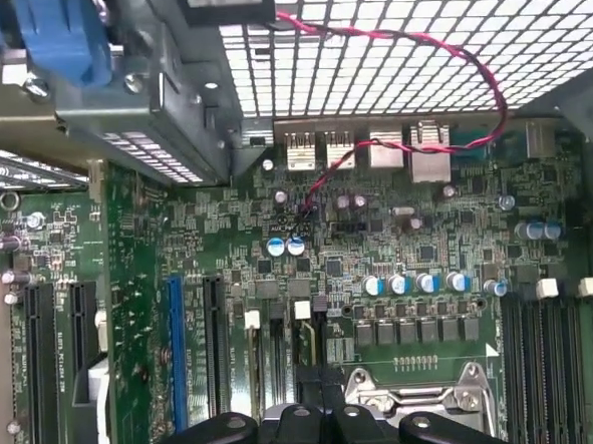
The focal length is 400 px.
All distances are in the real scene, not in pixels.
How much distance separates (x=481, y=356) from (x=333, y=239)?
0.093 meters

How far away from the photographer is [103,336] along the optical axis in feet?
0.604

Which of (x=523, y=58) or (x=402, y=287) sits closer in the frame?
(x=523, y=58)

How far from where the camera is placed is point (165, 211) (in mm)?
178

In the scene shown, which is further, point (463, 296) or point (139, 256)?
point (463, 296)

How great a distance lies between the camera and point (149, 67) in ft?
0.275

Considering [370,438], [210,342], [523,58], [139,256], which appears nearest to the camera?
[370,438]

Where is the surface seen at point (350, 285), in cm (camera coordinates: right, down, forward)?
(2.6, 3.1, 19.2)

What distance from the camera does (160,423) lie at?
0.155 meters

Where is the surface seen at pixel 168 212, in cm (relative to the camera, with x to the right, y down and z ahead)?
(-6.2, -0.4, 19.0)

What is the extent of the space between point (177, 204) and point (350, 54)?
11.7 centimetres

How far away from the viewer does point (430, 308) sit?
19.3 centimetres

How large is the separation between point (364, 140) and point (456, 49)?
8.7cm

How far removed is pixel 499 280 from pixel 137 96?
18.2 centimetres

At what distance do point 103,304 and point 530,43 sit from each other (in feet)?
0.637

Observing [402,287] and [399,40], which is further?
[402,287]

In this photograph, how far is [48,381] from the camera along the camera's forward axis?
0.593ft

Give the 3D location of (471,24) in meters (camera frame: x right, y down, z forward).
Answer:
(0.041, -0.046, 0.094)

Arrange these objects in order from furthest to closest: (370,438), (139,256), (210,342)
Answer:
(210,342) > (139,256) > (370,438)

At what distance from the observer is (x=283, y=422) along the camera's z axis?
0.098m

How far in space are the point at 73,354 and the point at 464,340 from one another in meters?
0.184

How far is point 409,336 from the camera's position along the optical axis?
0.185m

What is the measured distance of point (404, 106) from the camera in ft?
0.499
